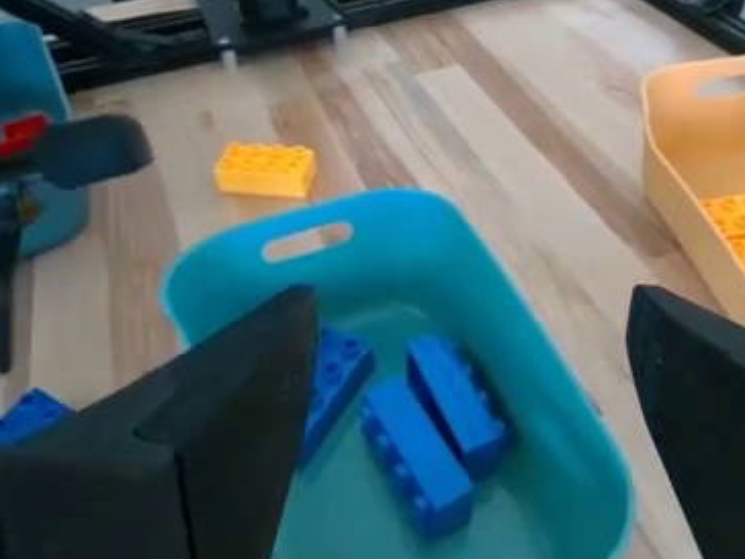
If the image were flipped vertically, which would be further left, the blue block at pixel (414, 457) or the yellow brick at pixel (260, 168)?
the yellow brick
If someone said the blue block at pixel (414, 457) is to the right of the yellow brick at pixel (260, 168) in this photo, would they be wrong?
no
